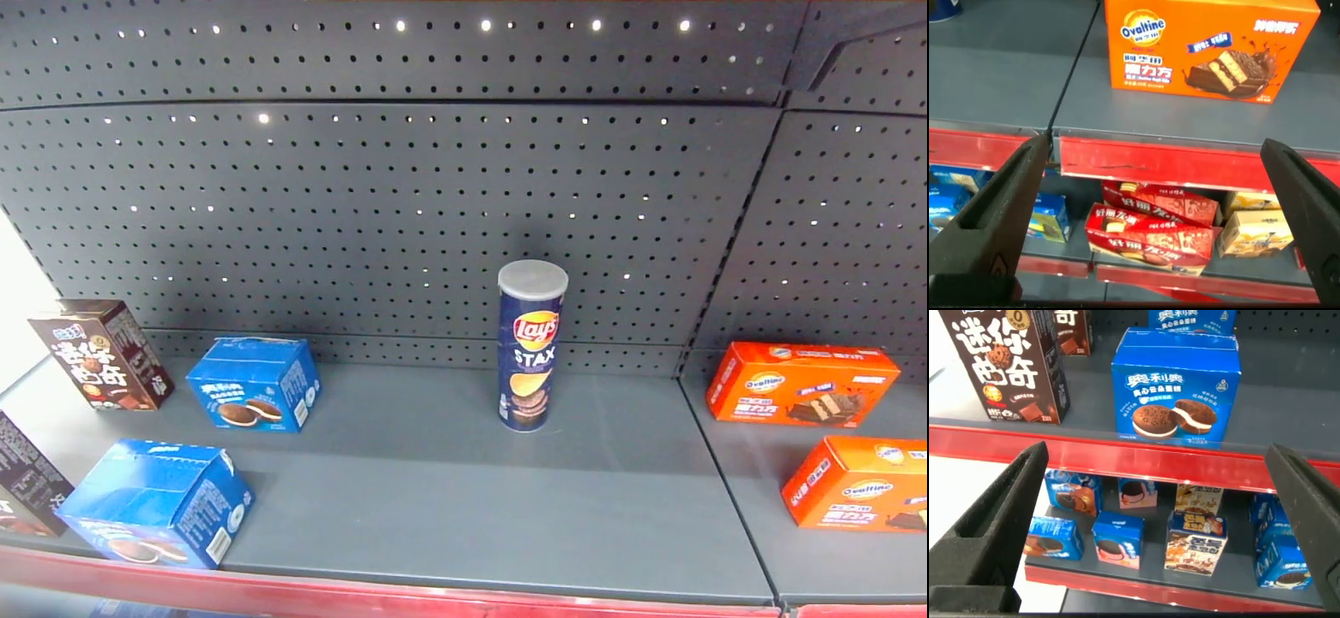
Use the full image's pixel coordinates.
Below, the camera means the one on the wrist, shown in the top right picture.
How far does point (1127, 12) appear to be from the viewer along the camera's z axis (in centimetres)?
23.6

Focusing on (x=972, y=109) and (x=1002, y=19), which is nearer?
(x=972, y=109)

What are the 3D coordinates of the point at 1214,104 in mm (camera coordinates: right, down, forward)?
(81, -50, 285)

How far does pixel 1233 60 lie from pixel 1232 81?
0.074 ft

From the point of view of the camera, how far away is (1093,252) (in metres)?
0.585

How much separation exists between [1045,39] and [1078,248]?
0.412m

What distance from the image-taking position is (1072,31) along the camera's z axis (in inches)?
14.77

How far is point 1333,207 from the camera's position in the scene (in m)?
0.086

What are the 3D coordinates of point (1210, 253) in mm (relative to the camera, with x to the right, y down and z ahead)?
(129, 170, 479)

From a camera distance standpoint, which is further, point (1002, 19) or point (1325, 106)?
point (1002, 19)

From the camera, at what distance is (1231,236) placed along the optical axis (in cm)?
52.2

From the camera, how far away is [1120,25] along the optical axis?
246 mm

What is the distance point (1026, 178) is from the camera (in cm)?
9.7

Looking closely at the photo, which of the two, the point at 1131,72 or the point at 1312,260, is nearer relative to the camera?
the point at 1312,260

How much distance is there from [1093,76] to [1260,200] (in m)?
0.345

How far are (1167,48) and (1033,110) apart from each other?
0.143m

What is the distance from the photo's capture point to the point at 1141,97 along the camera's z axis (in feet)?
0.956
